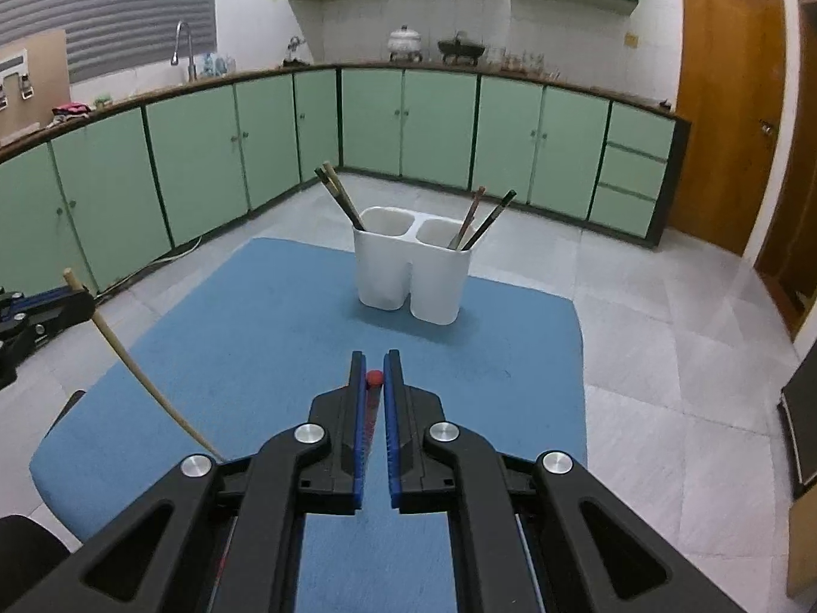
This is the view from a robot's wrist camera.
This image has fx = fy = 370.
1. How wide should I open the fingers to get around the white two-compartment holder (m)? Leave out the unit.
0.144
2. please estimate depth for the white two-compartment holder
Report lengths in m. Leave out the unit.
0.443
